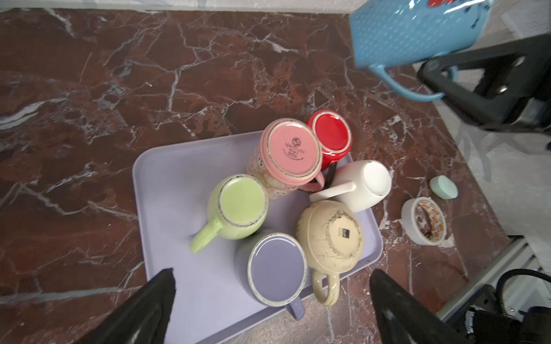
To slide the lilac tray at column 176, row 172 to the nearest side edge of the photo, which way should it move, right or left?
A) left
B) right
A)
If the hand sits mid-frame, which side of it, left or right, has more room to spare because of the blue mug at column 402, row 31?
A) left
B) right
A)
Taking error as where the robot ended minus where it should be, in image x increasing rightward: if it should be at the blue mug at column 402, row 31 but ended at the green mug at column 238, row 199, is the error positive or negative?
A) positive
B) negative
B)
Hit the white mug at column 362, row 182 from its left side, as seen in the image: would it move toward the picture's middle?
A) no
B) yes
A)
